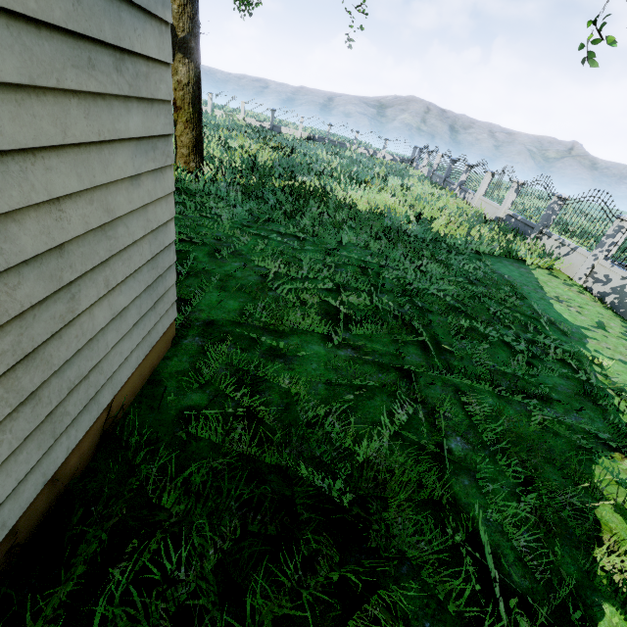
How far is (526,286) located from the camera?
9.08m

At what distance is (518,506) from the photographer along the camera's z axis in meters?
3.14

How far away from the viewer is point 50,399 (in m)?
1.97

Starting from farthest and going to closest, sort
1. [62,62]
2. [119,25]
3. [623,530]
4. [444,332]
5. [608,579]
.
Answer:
[444,332], [623,530], [608,579], [119,25], [62,62]

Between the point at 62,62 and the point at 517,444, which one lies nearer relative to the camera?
the point at 62,62

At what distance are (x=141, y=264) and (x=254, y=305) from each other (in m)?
2.49

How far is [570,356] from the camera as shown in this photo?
20.0ft

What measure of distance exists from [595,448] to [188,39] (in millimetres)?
12741

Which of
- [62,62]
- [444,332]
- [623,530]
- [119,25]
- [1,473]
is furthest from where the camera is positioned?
[444,332]

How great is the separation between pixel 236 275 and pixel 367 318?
2543 millimetres

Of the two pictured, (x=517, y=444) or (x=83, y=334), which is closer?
(x=83, y=334)

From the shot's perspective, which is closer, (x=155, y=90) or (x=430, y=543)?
(x=155, y=90)

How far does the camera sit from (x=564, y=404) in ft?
15.6

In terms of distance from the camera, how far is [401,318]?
5.85 metres

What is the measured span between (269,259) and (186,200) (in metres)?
3.90

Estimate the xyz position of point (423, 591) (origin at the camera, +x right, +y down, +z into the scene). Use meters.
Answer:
(0.84, 2.11, 2.38)

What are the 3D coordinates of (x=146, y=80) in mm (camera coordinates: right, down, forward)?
(-1205, -1679, 2262)

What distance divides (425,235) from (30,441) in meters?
11.5

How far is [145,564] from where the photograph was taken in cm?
216

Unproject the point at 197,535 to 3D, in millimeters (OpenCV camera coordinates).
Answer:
(-876, 1674, 2365)

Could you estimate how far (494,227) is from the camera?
13.8 m

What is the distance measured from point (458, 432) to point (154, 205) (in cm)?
411

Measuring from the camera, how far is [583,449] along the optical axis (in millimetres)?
3908
